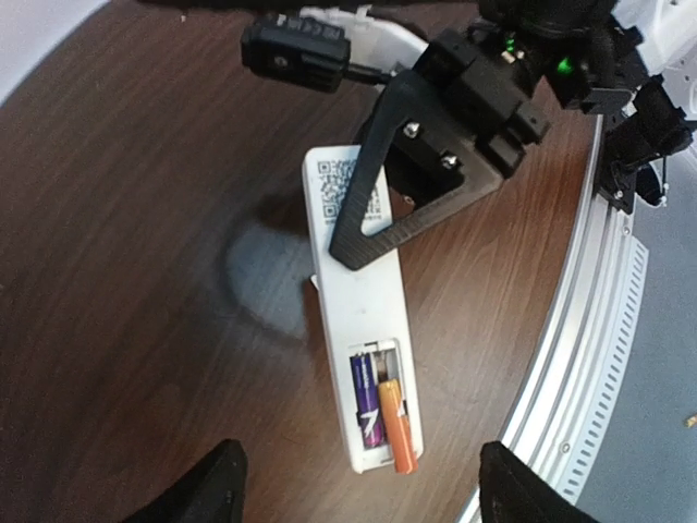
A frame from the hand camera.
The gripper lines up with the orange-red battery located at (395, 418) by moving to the right.
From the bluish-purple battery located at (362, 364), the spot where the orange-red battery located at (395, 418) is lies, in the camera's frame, 1.5 centimetres to the right, 2.5 centimetres down and 0.1 centimetres back.
